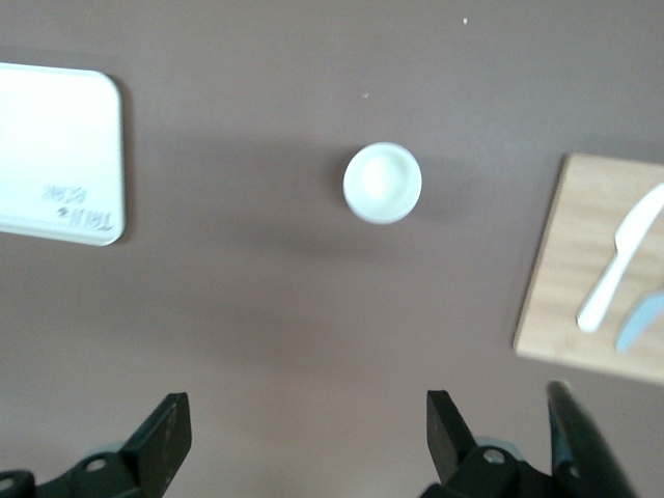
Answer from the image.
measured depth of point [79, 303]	58.2 cm
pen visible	NO
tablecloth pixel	not found
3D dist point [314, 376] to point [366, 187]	27.9 cm
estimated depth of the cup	41.1 cm
